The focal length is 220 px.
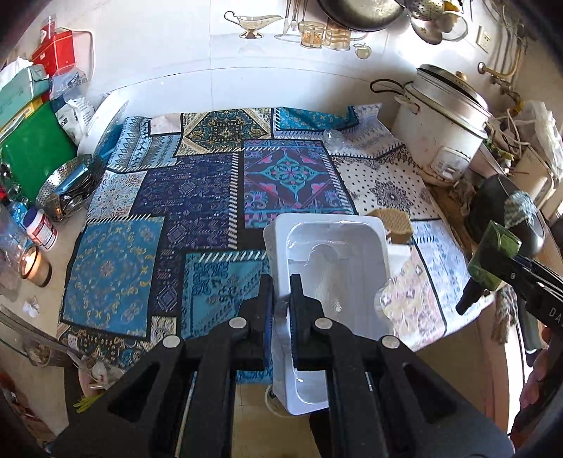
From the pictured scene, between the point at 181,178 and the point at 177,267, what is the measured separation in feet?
0.648

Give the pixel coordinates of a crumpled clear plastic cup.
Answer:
(333, 136)

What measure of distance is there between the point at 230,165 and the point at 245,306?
0.378 m

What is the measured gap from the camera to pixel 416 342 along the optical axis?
23.4cm

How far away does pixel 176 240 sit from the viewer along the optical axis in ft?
0.991

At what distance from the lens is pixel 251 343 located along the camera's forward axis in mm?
71

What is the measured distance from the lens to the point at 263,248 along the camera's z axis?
1.014 ft

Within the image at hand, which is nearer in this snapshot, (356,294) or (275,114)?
(356,294)

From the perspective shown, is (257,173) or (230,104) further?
(230,104)

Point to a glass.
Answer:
[33, 266]

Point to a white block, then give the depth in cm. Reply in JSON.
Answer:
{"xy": [399, 255], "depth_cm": 26.5}

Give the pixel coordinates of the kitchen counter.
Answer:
[39, 310]

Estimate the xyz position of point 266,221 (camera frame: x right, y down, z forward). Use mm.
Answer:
(-25, -10, 340)

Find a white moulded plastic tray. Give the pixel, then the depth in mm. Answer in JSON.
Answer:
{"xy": [331, 261], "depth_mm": 141}

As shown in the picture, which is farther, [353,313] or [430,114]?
[430,114]

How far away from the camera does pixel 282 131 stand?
52.4 centimetres

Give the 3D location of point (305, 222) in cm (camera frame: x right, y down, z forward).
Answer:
(1.2, -0.3, 11.6)

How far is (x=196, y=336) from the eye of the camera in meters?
0.224

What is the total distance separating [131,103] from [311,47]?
486 millimetres

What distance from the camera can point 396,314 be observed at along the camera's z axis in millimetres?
260

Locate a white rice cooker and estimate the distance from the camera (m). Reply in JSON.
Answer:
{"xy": [443, 130], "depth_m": 0.335}

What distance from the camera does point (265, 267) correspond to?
0.954 ft

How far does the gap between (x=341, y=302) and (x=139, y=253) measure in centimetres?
29.7
